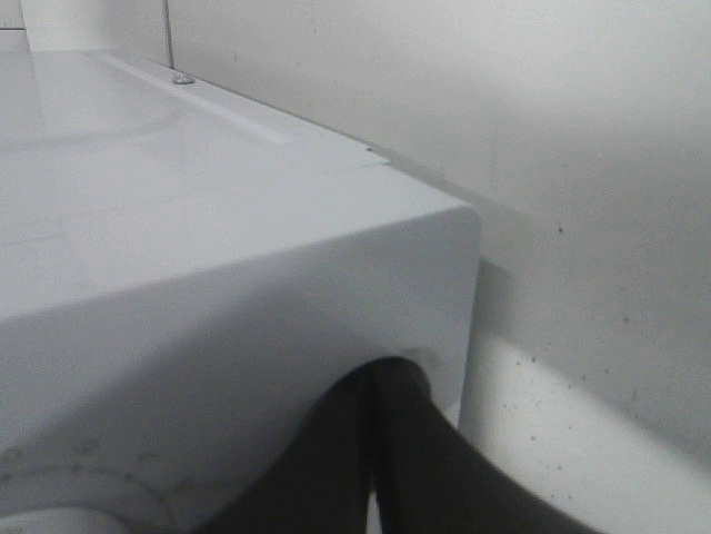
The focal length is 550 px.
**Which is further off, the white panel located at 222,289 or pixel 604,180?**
pixel 604,180

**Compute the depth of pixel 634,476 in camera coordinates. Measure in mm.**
111 mm

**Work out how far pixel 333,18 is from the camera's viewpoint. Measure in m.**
0.170 m

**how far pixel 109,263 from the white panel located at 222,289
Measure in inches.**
0.6 in

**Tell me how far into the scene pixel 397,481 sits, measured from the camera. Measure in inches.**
2.8 in

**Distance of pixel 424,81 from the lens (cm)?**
14.1 cm

